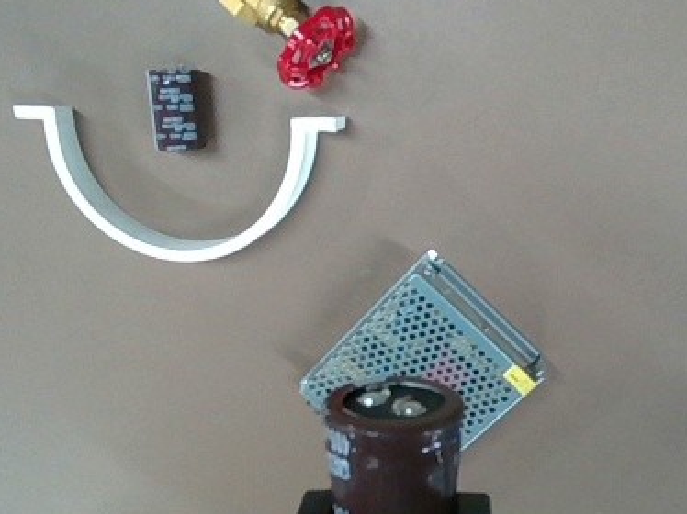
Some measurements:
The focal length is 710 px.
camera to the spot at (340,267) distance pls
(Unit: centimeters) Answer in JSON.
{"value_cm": 45.8}
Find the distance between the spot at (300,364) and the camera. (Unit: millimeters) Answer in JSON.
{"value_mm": 483}
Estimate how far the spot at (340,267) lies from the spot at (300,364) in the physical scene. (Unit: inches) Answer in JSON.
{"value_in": 2.9}
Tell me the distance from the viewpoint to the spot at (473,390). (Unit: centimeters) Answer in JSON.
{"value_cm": 41.7}
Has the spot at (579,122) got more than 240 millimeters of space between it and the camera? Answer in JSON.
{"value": true}
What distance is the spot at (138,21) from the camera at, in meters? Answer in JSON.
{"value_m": 0.448}
